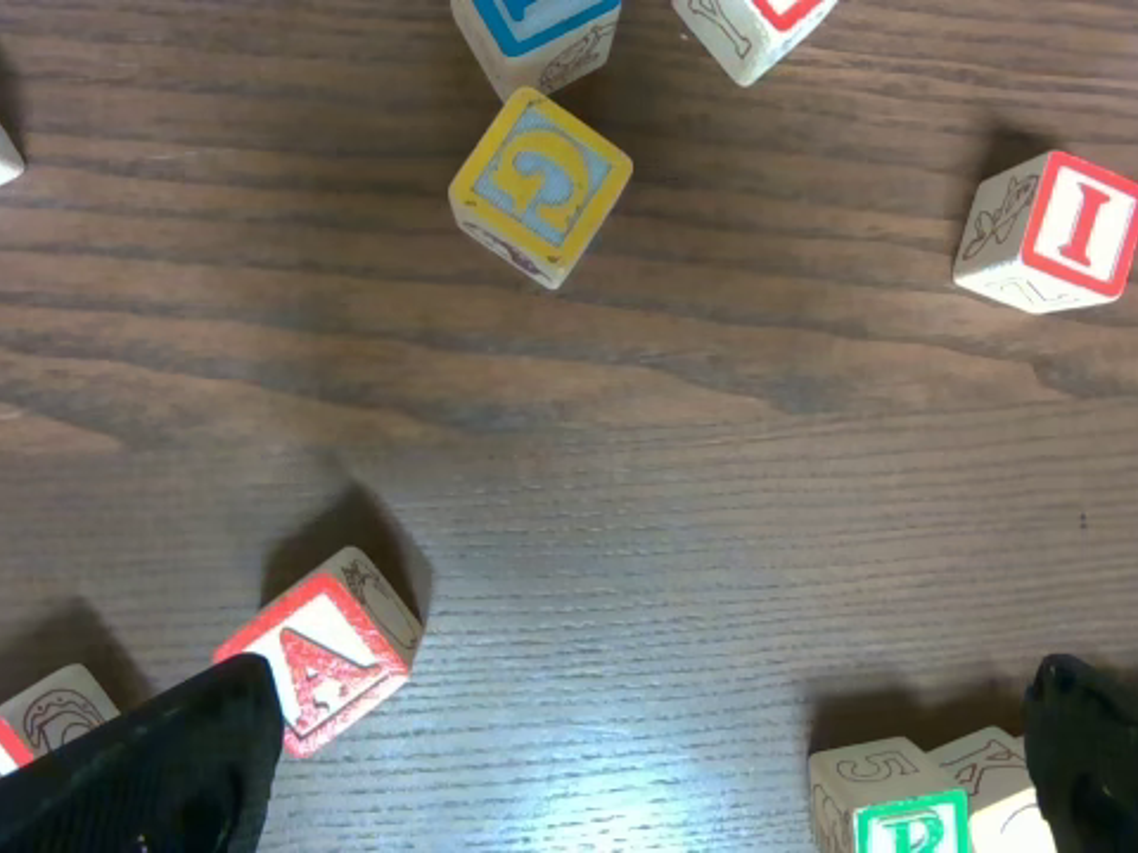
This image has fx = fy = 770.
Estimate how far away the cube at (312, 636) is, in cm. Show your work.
True span ≈ 3.1 cm
Edge pixels: (280, 596), (370, 709)
Span in pixels = √((370 - 280)² + (709 - 596)²) = 144 px
Distance from the camera = focal length × true span / span in pixels = 770 × 3.1 / 144 = 16.6 cm
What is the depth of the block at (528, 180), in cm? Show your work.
True span ≈ 3.1 cm
Edge pixels: (477, 145), (598, 228)
Span in pixels = √((598 - 477)² + (228 - 145)²) = 147 px
Distance from the camera = focal length × true span / span in pixels = 770 × 3.1 / 147 = 16.2 cm
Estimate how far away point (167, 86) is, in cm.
18.0
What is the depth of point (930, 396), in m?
0.22
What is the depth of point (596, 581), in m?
0.20
